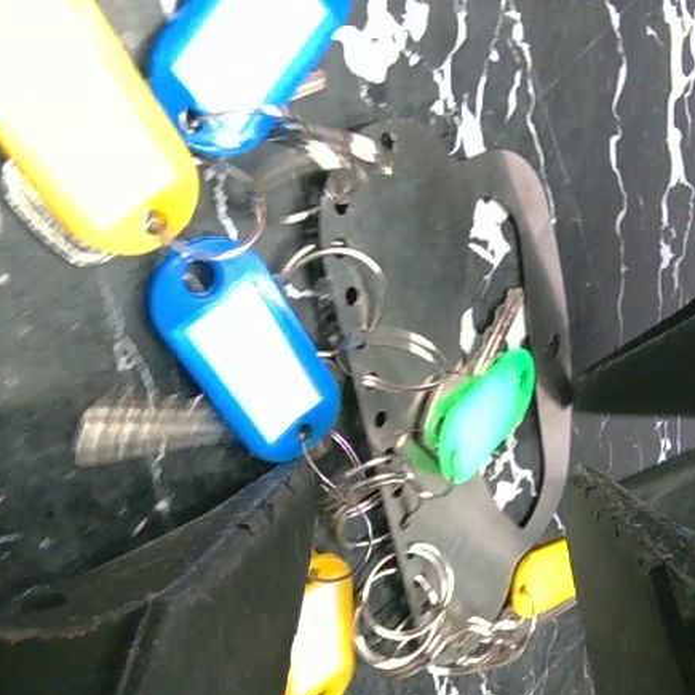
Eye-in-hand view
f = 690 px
- If the gripper ignored the item closer to the image's bottom edge, which of the blue key near [230, 328] or the small yellow tag near [27, 56] would it pick?
- the small yellow tag
- Would pulling the blue key near [230, 328] toward the small yellow tag near [27, 56] mean dragging it to the left in the image?
- yes
- To swap the blue key near [230, 328] and the small yellow tag near [27, 56], which way should someone at the camera slide the small yellow tag near [27, 56], left or right?
- right
